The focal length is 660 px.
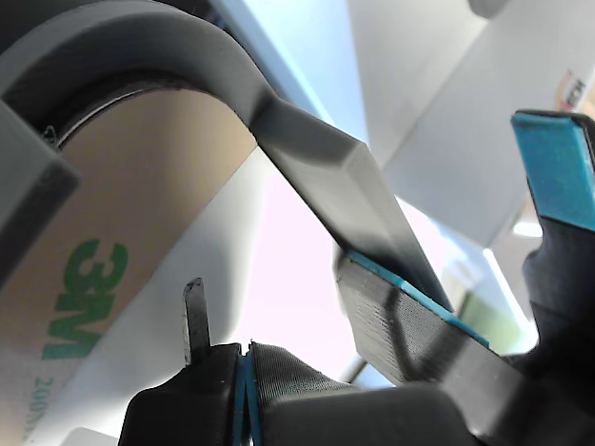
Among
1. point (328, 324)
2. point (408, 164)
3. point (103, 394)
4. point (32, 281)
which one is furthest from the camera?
point (408, 164)

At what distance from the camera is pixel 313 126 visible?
0.11 meters

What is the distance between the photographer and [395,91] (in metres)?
0.31

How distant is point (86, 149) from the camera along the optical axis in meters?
0.09

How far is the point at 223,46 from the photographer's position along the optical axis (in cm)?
10.4

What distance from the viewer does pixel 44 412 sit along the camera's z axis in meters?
0.10

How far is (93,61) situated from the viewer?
0.09m

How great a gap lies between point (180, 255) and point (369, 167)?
36mm

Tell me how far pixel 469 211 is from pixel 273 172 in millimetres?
203

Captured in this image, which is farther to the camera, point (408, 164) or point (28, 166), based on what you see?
point (408, 164)

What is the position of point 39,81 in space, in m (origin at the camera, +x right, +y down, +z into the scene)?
(-0.036, -0.020, 0.083)

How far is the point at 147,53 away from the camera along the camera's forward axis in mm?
94

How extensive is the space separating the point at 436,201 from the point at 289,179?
0.660 ft

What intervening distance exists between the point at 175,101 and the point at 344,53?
18.6cm

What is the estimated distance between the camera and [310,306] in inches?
5.98

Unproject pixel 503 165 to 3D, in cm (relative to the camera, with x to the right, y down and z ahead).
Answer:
(9.9, -2.8, 30.4)

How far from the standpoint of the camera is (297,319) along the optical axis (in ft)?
0.49

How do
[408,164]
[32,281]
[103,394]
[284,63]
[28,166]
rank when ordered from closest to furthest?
1. [28,166]
2. [32,281]
3. [103,394]
4. [284,63]
5. [408,164]

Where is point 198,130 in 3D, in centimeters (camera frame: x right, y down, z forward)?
(-1.5, -1.4, 10.1)

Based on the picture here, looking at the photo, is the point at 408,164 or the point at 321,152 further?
the point at 408,164

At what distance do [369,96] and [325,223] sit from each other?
166mm

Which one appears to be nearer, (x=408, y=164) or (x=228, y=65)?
(x=228, y=65)

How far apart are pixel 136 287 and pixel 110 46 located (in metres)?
0.04
